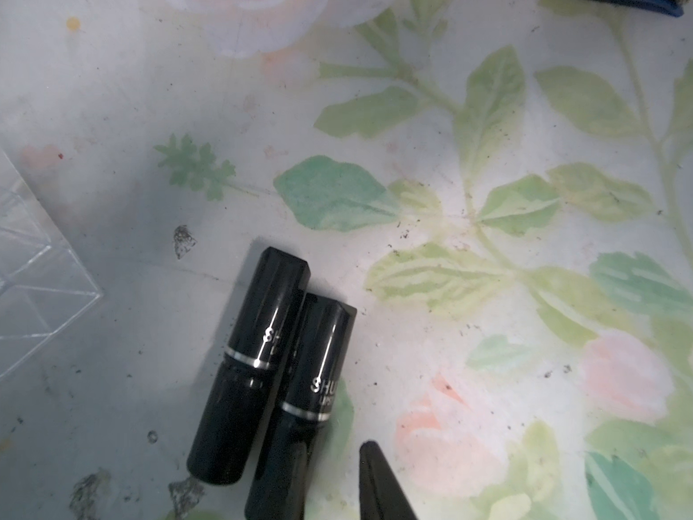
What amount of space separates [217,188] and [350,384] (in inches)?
3.71

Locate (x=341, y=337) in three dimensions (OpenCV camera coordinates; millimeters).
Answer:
(-2, 26, 105)

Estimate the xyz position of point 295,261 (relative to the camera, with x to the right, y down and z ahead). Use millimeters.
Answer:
(-19, 1, 107)

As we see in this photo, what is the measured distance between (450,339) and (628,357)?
7.6 centimetres

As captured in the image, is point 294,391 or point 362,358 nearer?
point 294,391

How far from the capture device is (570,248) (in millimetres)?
133

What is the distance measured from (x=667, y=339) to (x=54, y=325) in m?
0.252

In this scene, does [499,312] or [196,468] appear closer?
[196,468]

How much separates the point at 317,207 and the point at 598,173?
12.5 cm

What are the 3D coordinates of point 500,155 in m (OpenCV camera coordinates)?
(0.067, -0.042, 0.137)

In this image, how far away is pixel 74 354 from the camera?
112 millimetres

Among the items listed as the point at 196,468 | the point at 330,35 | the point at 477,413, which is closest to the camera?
the point at 196,468

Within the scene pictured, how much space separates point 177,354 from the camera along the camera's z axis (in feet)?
0.376

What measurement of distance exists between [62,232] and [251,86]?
97 mm

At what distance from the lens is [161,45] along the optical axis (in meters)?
0.134

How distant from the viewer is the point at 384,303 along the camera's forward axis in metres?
0.124

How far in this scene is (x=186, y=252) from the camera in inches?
4.76

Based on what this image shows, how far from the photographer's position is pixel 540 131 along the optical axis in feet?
0.461

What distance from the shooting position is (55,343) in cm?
11.1

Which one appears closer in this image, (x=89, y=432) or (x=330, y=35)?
(x=89, y=432)

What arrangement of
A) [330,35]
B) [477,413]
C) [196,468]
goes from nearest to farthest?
[196,468]
[477,413]
[330,35]

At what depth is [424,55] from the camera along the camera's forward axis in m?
0.142

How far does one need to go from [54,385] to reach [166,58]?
0.444ft
